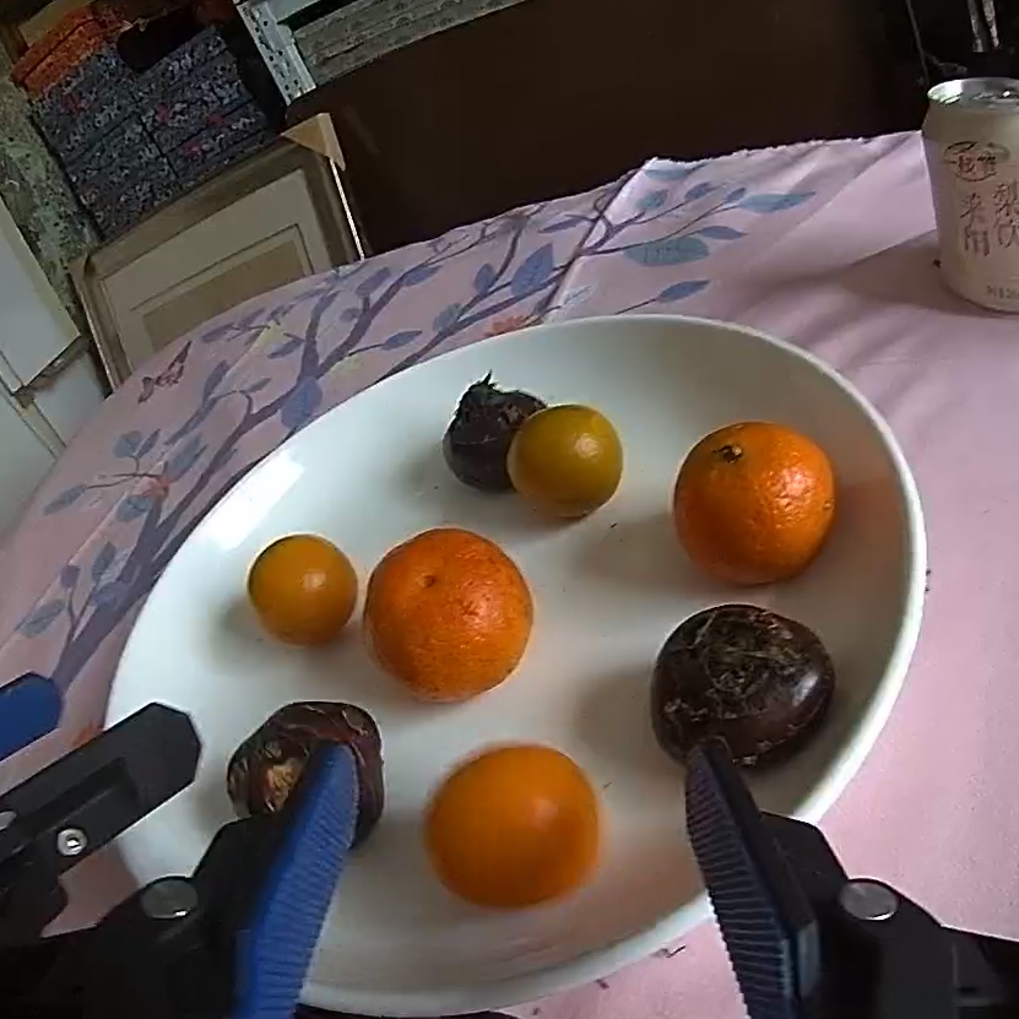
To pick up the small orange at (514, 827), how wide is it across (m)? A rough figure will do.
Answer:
The small orange at (514, 827): about 0.04 m.
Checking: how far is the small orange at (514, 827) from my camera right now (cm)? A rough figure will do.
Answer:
I'd say 15 cm.
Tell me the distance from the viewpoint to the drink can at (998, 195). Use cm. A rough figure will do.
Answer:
Estimated at 22 cm.
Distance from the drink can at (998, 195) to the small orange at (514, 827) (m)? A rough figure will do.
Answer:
~0.27 m
